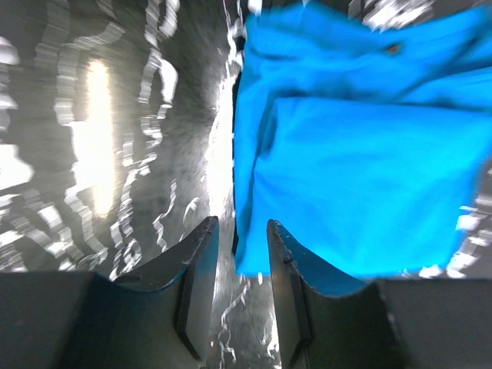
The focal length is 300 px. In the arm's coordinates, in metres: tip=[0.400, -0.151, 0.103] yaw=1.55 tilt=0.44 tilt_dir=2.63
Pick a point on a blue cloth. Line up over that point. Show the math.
Blue cloth: pixel (363, 140)
Spot straight below the gripper: (217, 156)
Error right in the image ≈ 0.097 m
Error up in the image ≈ 0.020 m
Image right, in the arm's axes = (cos(yaw), sin(yaw)) = (cos(1.55), sin(1.55)) = (0.021, 1.000)
Image up, in the arm's axes = (-sin(yaw), cos(yaw)) = (-1.000, 0.021)
Move = error right × image right + error up × image up = 0.097 × (0.021, 1.000) + 0.020 × (-1.000, 0.021) = (-0.018, 0.097) m
New position = tip + move = (0.400, -0.151) + (-0.018, 0.097) = (0.382, -0.054) m
Length of the move = √((-0.018)² + 0.097²) = 0.099 m
Lined up to begin with (within 0.02 m)? 0.099 ≥ 0.02, so no
